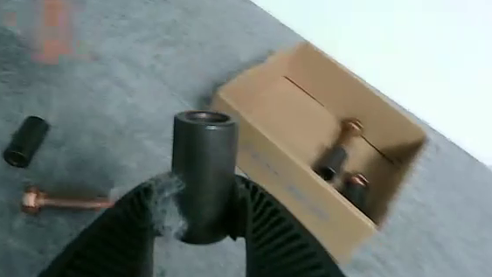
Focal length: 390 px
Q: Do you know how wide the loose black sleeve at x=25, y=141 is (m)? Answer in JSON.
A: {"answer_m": 0.02}
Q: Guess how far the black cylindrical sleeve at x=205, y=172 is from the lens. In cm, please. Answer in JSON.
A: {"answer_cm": 10}
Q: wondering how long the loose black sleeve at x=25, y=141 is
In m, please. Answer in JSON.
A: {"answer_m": 0.04}
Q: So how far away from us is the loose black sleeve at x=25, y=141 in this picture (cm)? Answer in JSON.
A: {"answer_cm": 27}
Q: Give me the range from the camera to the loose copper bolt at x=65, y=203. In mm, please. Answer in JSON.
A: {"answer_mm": 256}
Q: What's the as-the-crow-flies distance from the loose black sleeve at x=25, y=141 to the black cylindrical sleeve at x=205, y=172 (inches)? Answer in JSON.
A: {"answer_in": 8}
